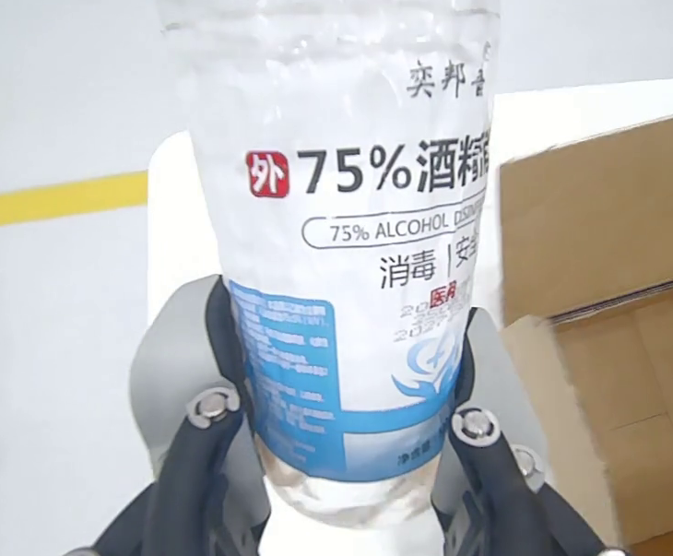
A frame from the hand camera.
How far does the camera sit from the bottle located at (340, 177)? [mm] 76 millimeters
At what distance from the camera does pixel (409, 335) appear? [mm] 90 millimeters
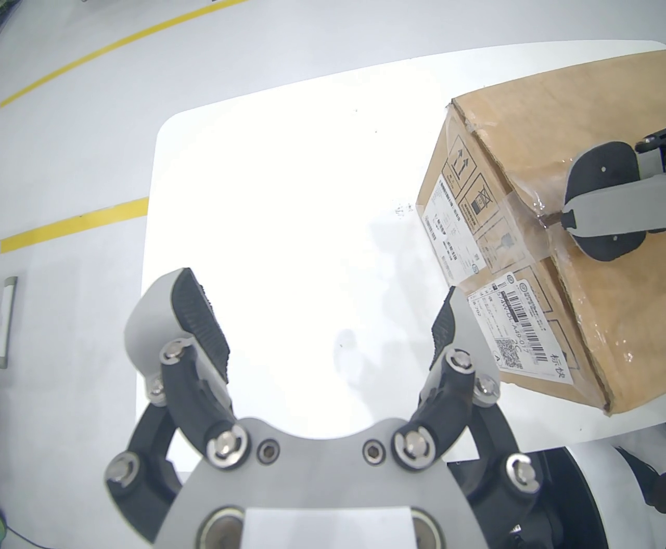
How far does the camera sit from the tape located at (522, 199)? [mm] 154 millimeters
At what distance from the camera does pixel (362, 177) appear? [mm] 367 millimeters
